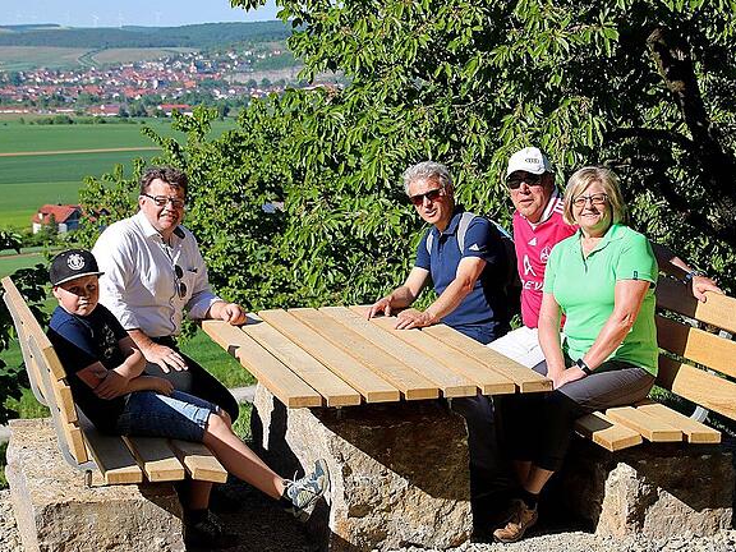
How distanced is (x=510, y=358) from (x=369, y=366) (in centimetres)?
63

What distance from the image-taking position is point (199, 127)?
20592mm

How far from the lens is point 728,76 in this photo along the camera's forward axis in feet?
38.5

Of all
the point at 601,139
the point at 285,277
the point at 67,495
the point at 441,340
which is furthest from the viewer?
the point at 285,277

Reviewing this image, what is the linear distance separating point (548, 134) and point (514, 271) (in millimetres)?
2371

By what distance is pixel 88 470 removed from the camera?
4.16 m

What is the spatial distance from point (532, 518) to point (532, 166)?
1500mm

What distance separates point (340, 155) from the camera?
948 centimetres

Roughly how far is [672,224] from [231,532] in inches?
321

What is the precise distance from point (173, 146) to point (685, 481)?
715 inches

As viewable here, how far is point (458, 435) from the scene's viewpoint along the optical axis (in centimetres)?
465

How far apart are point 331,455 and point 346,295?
5.70 metres

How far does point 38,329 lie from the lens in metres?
4.13

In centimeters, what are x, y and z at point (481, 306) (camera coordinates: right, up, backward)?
(52, -14, -551)

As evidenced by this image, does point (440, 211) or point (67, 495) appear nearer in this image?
point (67, 495)

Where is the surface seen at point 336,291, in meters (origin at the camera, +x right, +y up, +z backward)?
(-0.30, -0.15, -11.31)

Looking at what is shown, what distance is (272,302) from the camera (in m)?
17.9

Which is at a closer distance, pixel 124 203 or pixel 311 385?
pixel 311 385

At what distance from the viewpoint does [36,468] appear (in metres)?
4.52

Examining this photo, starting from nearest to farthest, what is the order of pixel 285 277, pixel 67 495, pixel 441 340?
pixel 67 495, pixel 441 340, pixel 285 277

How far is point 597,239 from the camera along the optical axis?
493 cm

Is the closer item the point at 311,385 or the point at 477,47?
the point at 311,385

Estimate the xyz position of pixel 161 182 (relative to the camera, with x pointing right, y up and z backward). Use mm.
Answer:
(-923, 420, -5281)
